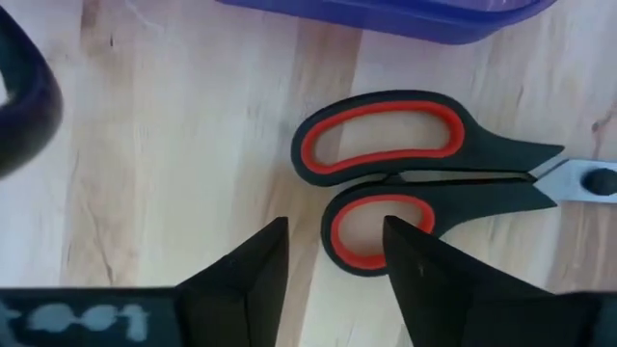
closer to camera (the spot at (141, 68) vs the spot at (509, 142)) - The spot at (509, 142)
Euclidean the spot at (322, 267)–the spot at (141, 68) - 12.3 cm
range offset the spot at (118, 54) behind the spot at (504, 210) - 2.1 cm
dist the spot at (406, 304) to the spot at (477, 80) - 9.1 cm
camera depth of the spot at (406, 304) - 8.8 cm
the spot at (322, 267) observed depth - 14.1 cm
